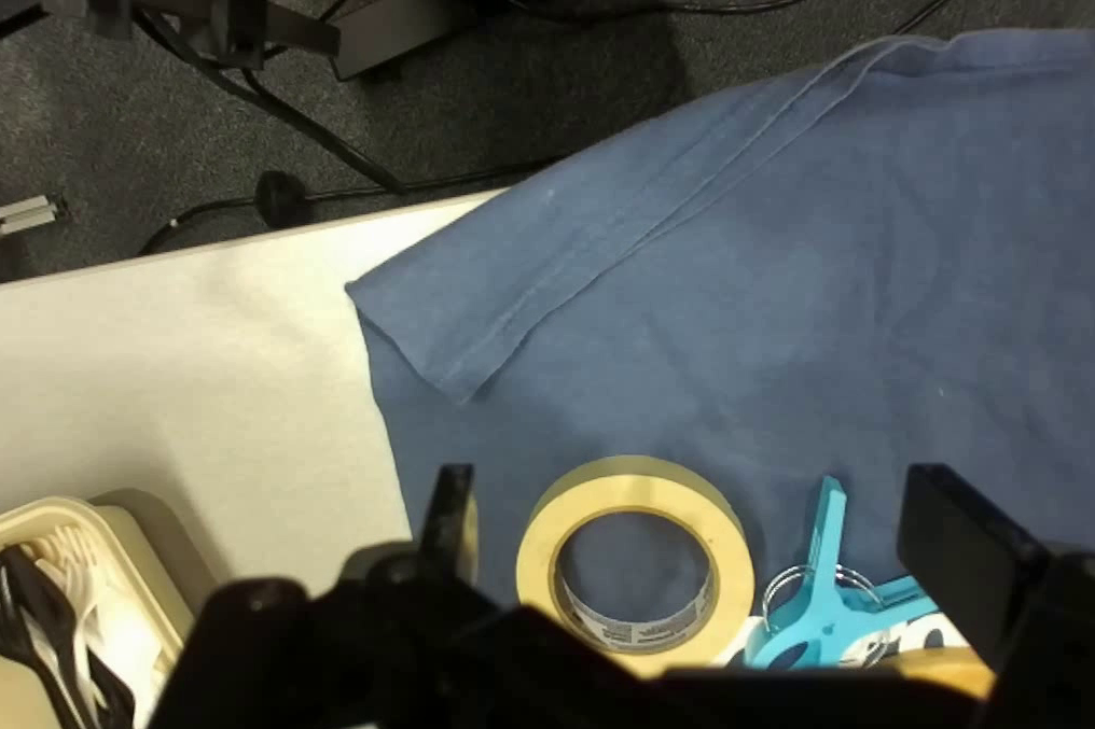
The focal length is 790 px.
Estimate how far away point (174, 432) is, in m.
0.411
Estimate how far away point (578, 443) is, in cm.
38.4
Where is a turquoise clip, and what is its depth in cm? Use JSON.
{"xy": [833, 615], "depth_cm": 36.9}
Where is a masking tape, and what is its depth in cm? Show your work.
Location: (627, 482)
Opposite edges: (543, 496), (742, 622)
Size in the image = sqrt((742 - 543)^2 + (622 - 496)^2) = 236 px
Physical size: about 11.4 cm
Distance = focal length * physical size / size in the image = 790 * 11.4 / 236 = 38.2 cm
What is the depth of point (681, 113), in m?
0.335
